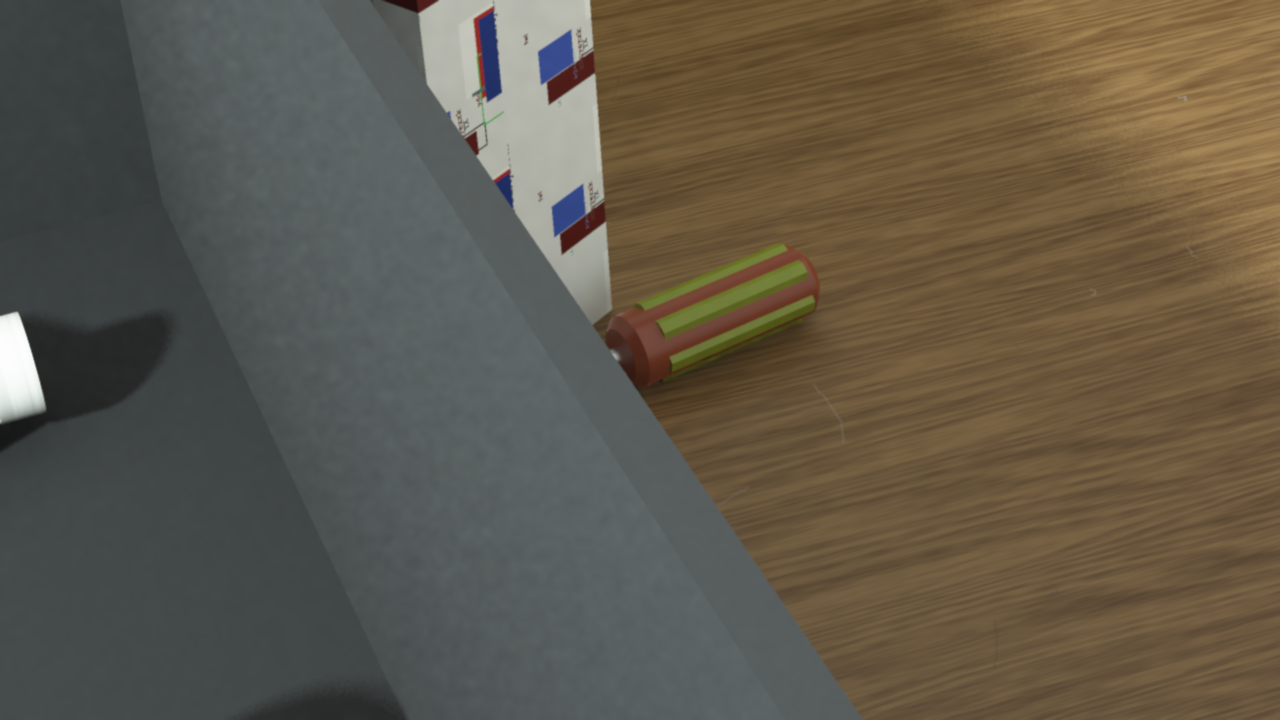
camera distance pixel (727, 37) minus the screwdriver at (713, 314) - 0.17 m
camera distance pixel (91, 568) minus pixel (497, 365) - 0.26 m
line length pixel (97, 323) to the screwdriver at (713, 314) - 0.20 m
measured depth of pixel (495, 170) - 0.67 m
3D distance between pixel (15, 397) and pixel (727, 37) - 0.32 m
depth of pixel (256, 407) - 0.71 m
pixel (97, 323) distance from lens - 0.75 m
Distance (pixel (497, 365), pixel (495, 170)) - 0.28 m
